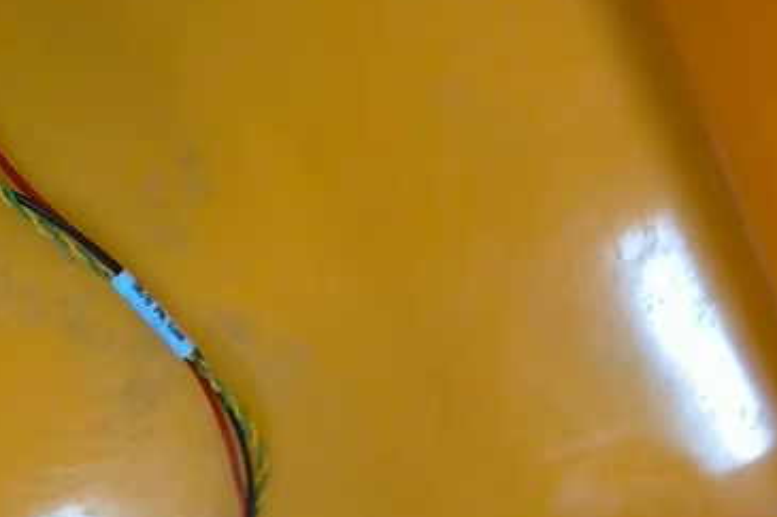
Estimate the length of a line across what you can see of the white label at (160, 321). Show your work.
Physical size ≈ 2.5 cm
Edges: (117, 275), (190, 353)
Apparent size = √((190 - 117)² + (353 - 275)²) = 107 px
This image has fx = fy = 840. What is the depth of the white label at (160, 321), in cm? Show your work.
Distance from the camera = focal length · physical size / apparent size = 840 · 2.5 / 107 = 19.6 cm
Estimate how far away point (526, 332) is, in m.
0.190
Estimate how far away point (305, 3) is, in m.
0.168
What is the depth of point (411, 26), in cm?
16.8
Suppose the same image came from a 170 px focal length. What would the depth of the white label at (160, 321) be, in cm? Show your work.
Distance from the camera = focal length · physical size / apparent size = 170 · 2.5 / 107 = 4.0 cm
